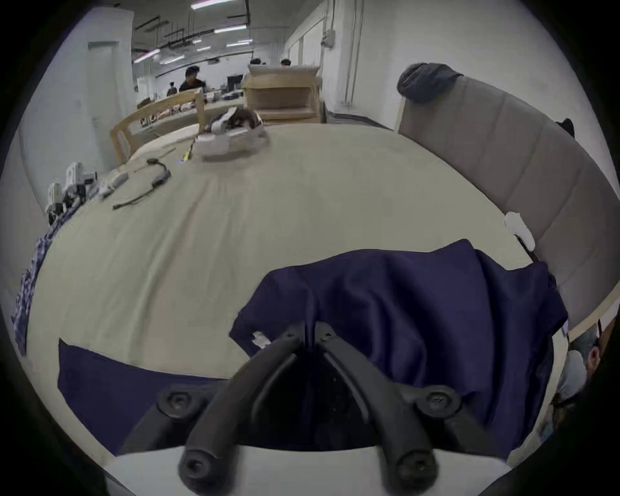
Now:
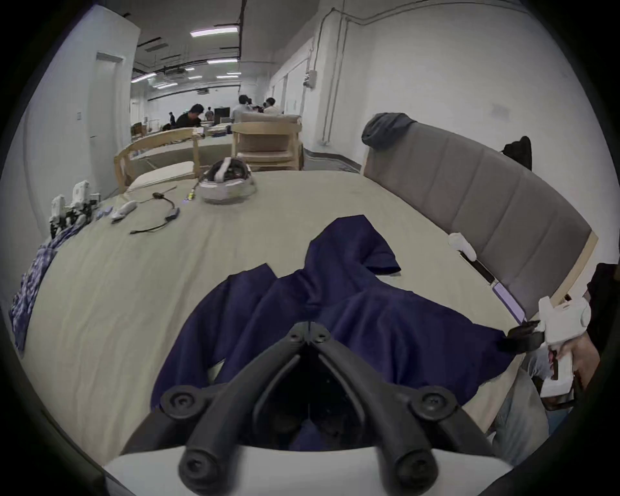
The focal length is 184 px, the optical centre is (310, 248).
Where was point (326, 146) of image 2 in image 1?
[350, 107]
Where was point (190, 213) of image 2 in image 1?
[181, 174]
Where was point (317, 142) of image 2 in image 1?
[339, 103]
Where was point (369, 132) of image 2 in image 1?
[406, 83]
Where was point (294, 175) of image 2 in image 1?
[316, 127]
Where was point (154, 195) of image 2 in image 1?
[148, 161]
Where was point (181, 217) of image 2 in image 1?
[170, 181]
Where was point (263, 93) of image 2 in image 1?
[278, 57]
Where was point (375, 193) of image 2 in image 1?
[416, 153]
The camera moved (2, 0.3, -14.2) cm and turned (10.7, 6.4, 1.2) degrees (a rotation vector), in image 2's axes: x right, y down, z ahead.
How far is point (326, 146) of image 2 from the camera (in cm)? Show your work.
In image 1: (350, 107)
Lens distortion: too large to triangulate
Depth by eye ≈ 334.4 cm
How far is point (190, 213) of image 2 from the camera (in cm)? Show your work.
In image 1: (181, 174)
Lens distortion: too large to triangulate
Depth by eye ≈ 47.4 cm
